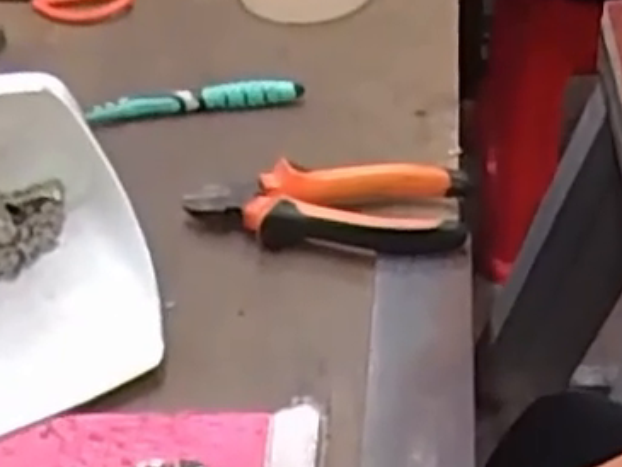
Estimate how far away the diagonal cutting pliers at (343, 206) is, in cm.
56.5
